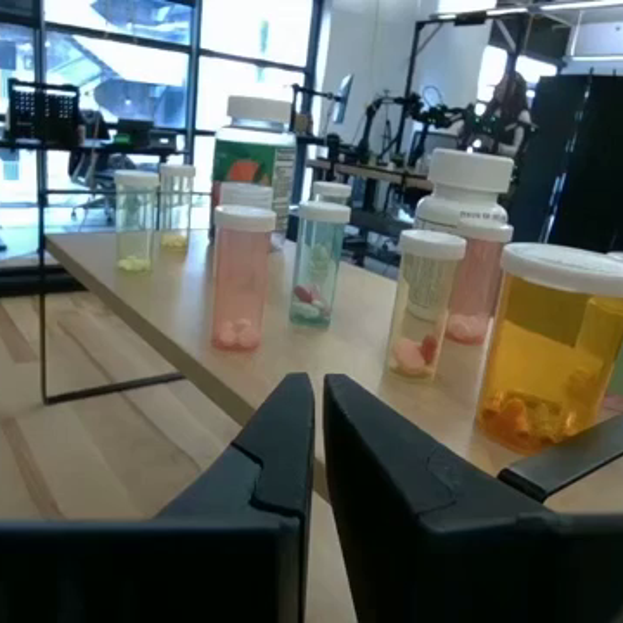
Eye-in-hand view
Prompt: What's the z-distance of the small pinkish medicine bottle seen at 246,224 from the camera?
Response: Approx. 22.9 centimeters.

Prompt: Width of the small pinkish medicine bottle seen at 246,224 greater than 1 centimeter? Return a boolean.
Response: True

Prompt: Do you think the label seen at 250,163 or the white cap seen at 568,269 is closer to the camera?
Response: The white cap.

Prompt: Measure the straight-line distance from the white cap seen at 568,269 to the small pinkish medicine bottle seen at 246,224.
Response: Approx. 11.9 centimeters.

